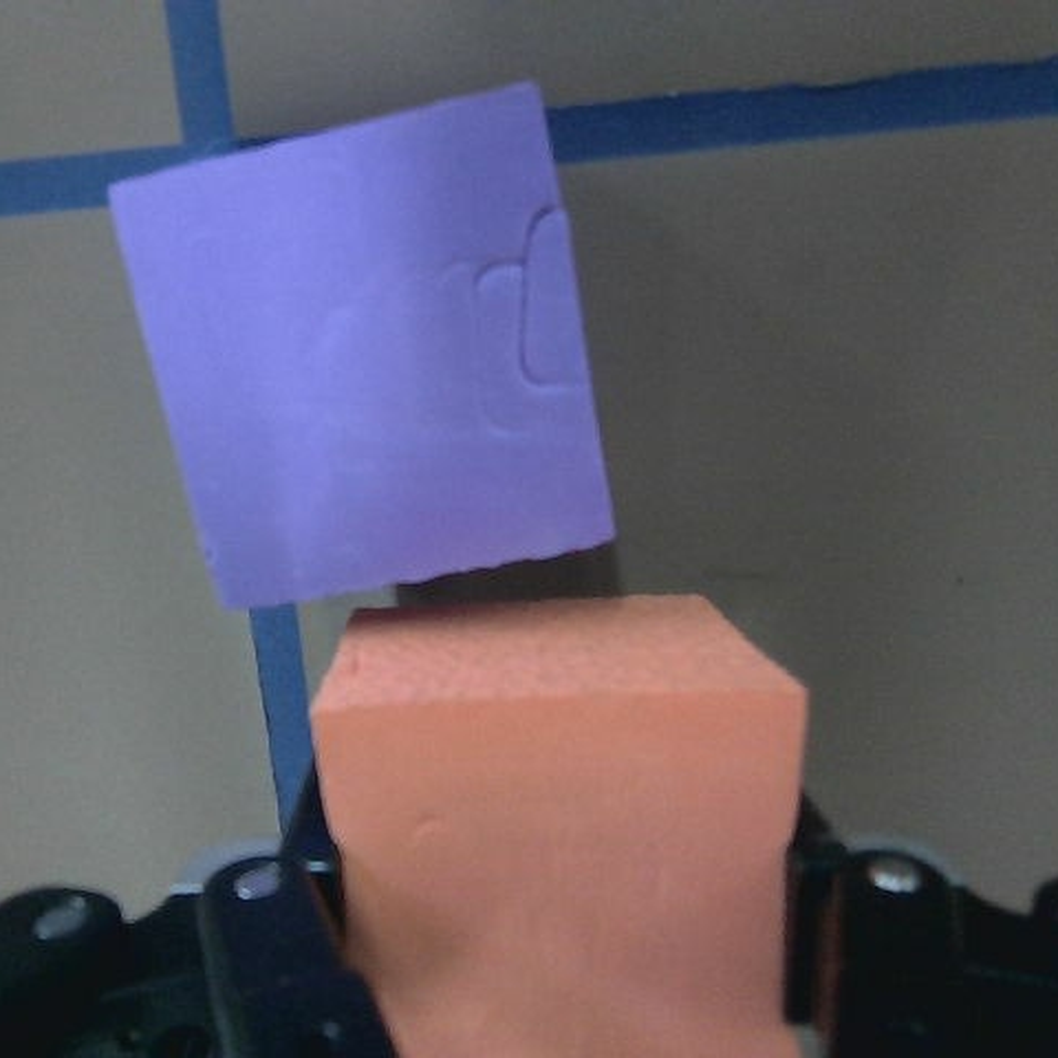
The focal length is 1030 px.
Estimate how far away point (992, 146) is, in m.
0.181
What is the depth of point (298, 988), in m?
0.084
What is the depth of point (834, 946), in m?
0.088
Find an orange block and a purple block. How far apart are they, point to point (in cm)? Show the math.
Orange block: at (563, 781), depth ~ 11.8 cm
Purple block: at (355, 296), depth ~ 13.6 cm
Gap across the image ~ 6.5 cm
Depth gap = 13.6 - 11.8 = 1.8 cm
Straight-line distance = sqrt(gap across the image**2 + depth gap**2) = sqrt(6.5**2 + 1.8**2) = 6.7 cm
